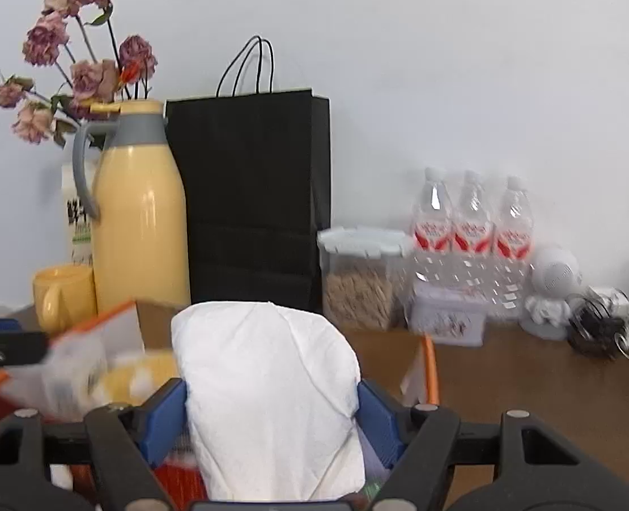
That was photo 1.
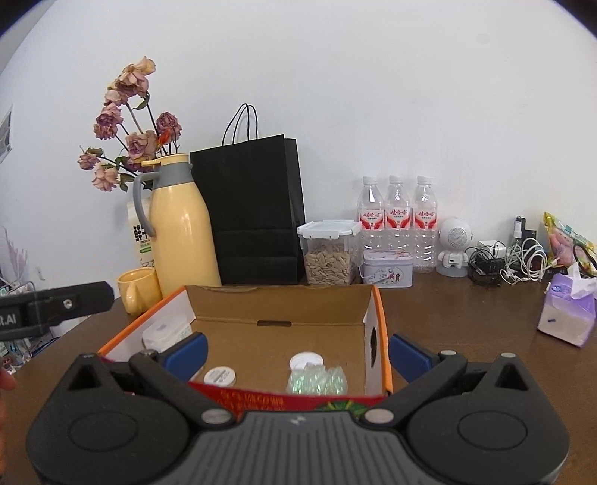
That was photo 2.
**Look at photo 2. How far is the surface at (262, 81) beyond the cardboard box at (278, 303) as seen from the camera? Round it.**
My estimate is 15 centimetres.

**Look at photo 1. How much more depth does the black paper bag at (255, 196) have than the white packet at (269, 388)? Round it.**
About 47 centimetres.

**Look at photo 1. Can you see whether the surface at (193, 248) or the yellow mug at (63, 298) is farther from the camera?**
That would be the surface at (193, 248).

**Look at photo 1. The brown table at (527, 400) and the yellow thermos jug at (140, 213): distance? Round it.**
Roughly 52 centimetres in a straight line.

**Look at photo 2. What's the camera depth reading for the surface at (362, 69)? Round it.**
53 centimetres, roughly.

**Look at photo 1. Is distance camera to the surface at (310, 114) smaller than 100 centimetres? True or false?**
true

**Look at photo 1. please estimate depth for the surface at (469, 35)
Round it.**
That's 57 centimetres.

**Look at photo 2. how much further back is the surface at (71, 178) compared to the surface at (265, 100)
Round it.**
23 centimetres, approximately.

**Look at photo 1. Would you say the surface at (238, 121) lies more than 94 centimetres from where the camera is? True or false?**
false

